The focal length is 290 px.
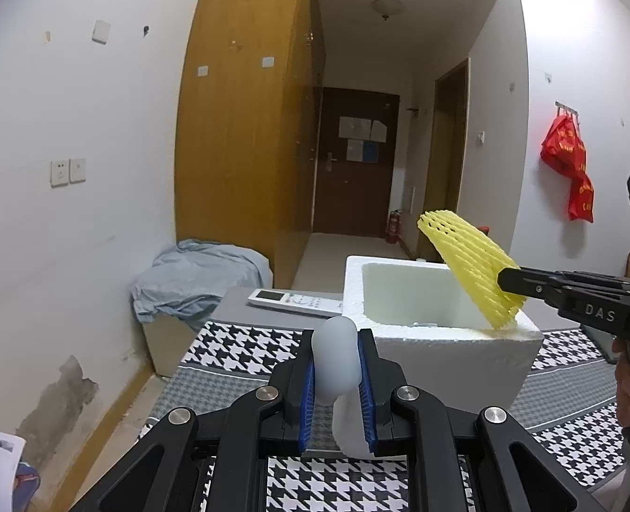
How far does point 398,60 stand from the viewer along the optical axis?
3.206 meters

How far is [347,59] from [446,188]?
2297 millimetres

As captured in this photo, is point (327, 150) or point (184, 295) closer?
point (184, 295)

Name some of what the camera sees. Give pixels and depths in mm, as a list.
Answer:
- white foam box [446, 359]: 187 mm
- sleeve [469, 265]: 203 mm
- remote control [294, 300]: 539 mm

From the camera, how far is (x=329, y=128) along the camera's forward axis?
3620mm

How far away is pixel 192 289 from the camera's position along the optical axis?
1104 millimetres

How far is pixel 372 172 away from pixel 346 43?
1817 mm

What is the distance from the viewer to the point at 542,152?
108.2cm

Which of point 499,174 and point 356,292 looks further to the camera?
point 499,174

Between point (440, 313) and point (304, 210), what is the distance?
8.697ft

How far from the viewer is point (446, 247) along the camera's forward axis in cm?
21.5

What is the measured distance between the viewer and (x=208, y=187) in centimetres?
142.8

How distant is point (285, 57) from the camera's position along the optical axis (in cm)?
118.6

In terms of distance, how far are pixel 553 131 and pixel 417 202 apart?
6.765 feet

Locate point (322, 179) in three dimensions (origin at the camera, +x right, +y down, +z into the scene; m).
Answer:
(0.094, -1.039, 3.839)

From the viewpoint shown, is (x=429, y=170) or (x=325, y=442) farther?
(x=429, y=170)

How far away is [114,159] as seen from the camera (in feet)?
2.959

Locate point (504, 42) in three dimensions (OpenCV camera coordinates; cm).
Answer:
(113.9, -135.3, 112.7)
